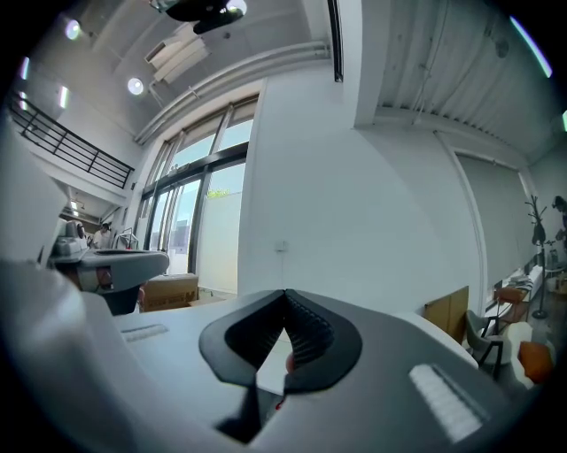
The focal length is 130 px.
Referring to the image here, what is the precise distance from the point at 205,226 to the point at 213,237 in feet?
0.786

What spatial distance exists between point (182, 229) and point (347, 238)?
225.3 centimetres

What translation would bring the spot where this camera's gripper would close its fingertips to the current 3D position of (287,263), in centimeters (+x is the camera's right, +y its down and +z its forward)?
(2.5, 24.8, 87.8)

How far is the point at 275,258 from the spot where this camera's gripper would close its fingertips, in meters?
0.938

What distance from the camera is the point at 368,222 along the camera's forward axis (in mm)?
899

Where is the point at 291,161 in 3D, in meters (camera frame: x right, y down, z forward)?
(0.064, -0.588, 1.197)

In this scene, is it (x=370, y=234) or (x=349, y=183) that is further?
(x=349, y=183)

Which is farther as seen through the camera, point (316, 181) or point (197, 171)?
point (197, 171)

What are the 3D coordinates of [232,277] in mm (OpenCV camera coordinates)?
(-607, 624, 1426)

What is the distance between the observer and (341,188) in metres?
1.015

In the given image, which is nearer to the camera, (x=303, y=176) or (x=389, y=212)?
(x=389, y=212)

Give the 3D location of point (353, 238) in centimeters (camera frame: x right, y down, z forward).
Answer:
(49.7, 10.9, 90.2)

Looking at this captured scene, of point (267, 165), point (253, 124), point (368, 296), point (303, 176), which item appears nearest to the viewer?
point (368, 296)

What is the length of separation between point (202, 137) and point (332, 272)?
11.546 ft

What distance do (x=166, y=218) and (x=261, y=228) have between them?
84.21 inches

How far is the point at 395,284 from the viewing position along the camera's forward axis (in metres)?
0.740

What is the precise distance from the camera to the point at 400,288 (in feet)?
2.361

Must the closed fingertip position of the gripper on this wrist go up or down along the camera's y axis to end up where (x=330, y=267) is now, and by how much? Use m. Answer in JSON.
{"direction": "down", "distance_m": 0.261}

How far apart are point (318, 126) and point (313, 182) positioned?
73.5 cm

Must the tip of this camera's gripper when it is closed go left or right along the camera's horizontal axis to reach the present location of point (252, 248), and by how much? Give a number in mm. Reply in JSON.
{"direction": "left", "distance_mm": 261}

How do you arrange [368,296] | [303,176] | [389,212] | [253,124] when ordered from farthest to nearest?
[253,124], [303,176], [389,212], [368,296]

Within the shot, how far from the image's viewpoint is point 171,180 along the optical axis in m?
2.156

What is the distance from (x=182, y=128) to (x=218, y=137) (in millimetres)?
2319

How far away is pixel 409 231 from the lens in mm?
797

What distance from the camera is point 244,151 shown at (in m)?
1.724

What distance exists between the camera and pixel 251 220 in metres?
1.150

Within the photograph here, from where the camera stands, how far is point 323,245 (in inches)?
37.31
